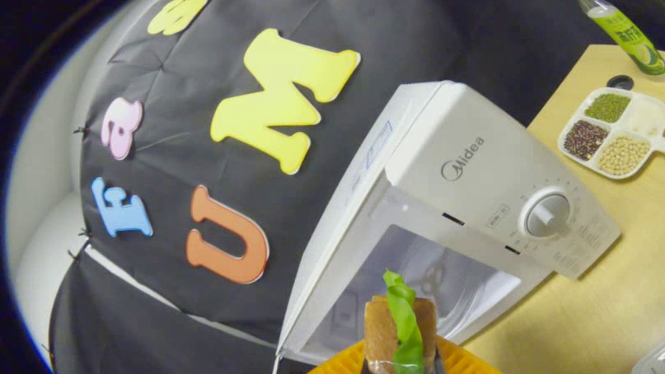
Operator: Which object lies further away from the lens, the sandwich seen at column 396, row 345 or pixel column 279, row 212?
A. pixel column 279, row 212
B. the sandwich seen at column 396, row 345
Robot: A
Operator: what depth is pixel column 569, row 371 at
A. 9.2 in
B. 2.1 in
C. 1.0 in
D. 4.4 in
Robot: D
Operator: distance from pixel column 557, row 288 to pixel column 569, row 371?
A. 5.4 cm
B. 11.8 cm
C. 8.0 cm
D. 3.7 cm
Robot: B
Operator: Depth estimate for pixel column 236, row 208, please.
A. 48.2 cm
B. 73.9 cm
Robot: B
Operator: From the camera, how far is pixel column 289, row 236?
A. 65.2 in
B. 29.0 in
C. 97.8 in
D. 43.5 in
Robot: B
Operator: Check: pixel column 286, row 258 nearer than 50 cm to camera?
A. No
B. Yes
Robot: A
